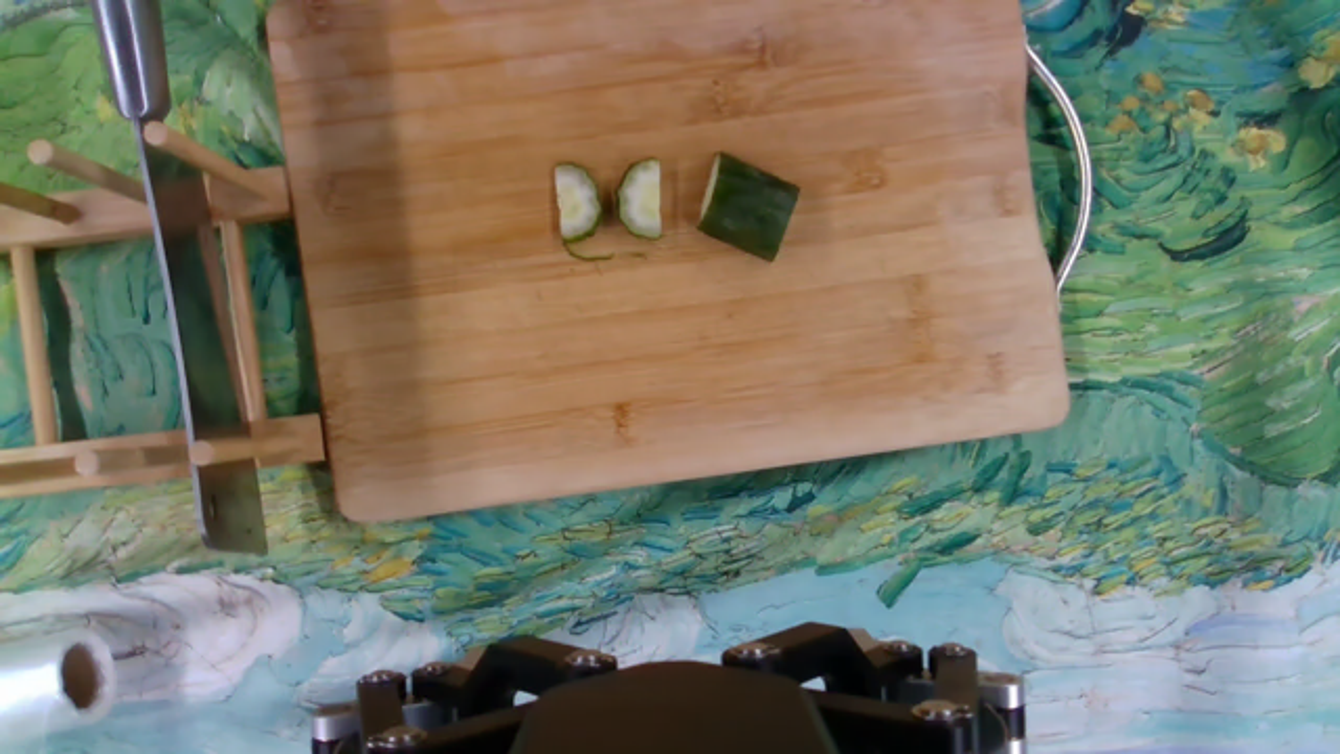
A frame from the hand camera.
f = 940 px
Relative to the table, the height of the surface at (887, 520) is 0 mm.
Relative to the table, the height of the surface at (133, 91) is 93 mm.
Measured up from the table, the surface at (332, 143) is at 15 mm.
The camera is 446 mm above the table.
